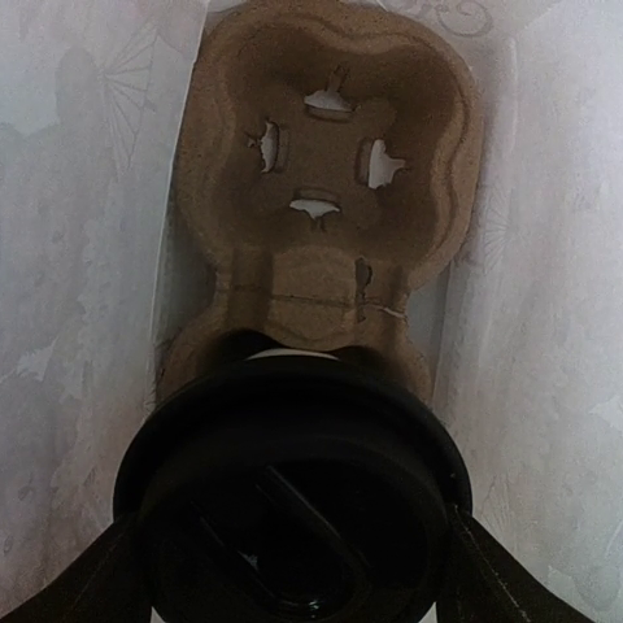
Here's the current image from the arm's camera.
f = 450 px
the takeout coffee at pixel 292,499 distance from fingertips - 3 cm
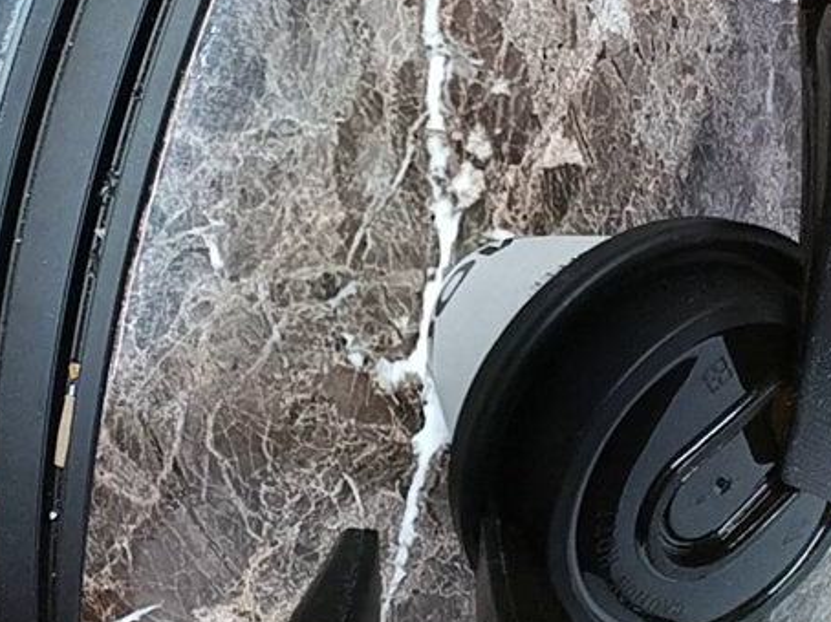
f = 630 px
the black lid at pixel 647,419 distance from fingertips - 4 cm
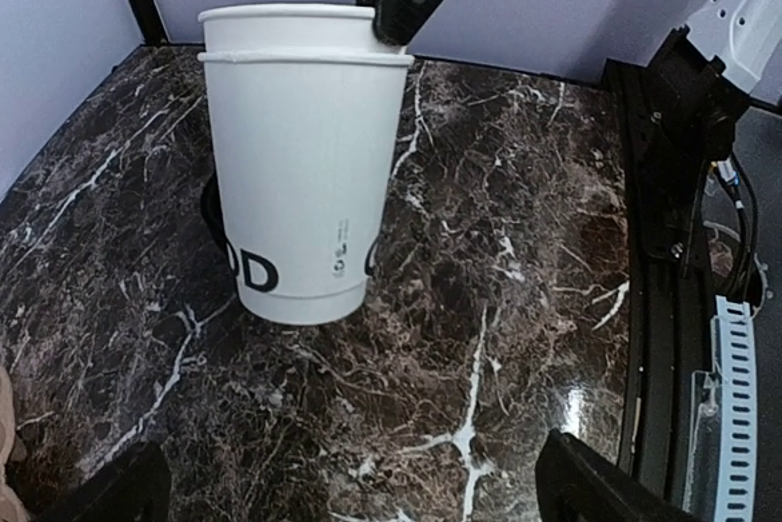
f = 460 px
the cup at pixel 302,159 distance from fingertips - 10 cm
